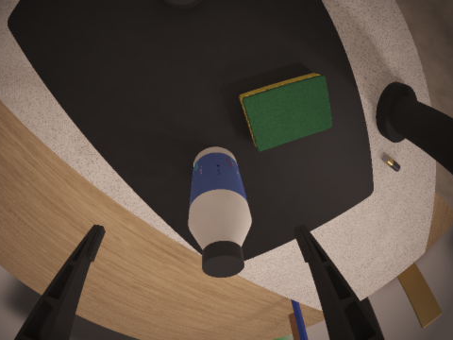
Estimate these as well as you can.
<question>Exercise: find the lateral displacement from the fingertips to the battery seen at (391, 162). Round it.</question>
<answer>Roughly 12 inches right for the battery seen at (391, 162).</answer>
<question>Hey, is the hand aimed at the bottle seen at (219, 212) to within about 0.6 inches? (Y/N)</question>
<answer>N</answer>
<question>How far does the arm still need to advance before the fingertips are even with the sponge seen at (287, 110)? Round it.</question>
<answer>Estimated 5 inches.</answer>
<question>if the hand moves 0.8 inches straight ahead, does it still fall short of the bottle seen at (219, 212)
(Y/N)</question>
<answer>Y</answer>
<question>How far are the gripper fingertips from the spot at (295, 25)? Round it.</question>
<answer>approx 9 inches</answer>
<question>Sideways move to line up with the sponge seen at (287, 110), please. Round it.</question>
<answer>Probably 4 inches right.</answer>
